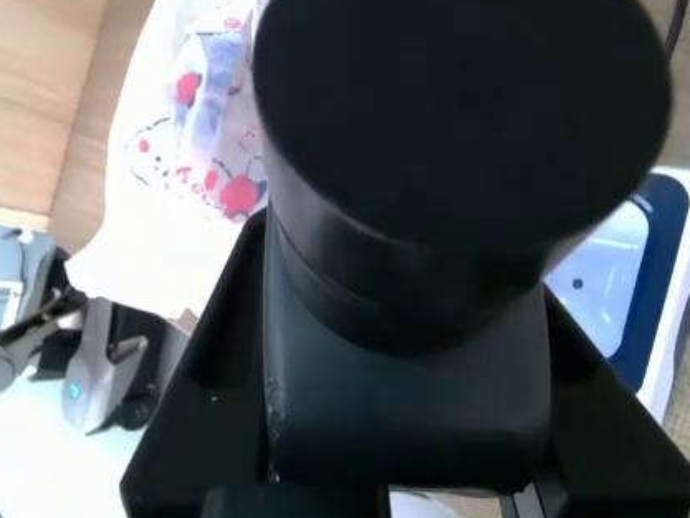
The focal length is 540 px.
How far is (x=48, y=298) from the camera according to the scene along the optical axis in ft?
5.14

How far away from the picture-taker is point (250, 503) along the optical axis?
0.208 ft

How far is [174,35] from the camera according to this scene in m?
0.37

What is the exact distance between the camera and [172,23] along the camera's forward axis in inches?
14.33

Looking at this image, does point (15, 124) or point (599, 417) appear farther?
point (15, 124)

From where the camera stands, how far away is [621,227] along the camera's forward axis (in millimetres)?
216

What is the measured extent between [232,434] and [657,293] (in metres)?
0.19

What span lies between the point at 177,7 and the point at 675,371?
1.184 ft

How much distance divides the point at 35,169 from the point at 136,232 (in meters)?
0.33

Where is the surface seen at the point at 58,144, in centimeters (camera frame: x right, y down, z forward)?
(-34.8, -13.9, 62.9)

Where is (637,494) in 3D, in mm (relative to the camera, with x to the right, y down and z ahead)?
(37, 30, 71)

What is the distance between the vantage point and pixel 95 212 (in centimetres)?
57.7

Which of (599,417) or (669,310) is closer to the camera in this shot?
(599,417)

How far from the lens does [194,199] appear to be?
42.6 cm

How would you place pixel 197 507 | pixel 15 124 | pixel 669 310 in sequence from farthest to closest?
pixel 15 124, pixel 669 310, pixel 197 507

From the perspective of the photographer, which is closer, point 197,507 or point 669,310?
point 197,507

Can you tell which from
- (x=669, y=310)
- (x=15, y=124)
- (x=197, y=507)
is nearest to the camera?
(x=197, y=507)

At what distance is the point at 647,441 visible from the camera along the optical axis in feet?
0.25

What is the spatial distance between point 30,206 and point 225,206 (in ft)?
1.13

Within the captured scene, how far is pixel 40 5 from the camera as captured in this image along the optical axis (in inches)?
22.33

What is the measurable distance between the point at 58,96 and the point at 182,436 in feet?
2.17

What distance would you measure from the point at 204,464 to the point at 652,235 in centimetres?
19.6

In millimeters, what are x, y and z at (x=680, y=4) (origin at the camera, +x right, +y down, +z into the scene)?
(152, -116, 249)
